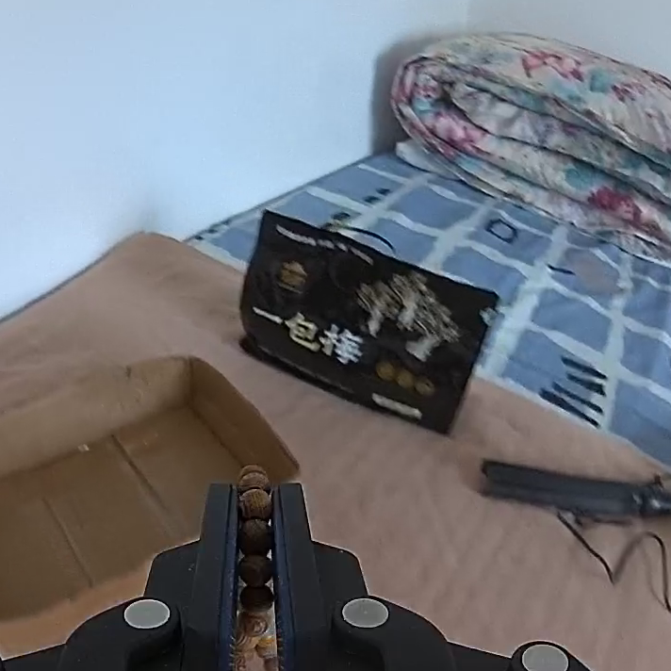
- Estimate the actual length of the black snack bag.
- 9.1 inches
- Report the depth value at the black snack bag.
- 20.4 inches
